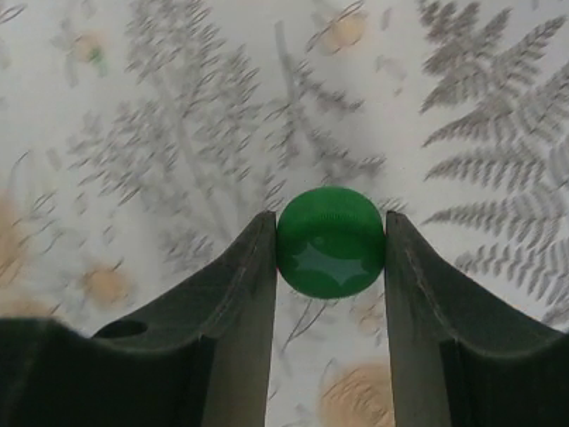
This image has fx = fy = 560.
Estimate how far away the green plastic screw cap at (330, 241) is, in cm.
13.5
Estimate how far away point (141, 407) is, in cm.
4.5
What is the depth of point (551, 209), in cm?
21.6
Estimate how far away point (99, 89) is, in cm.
19.9
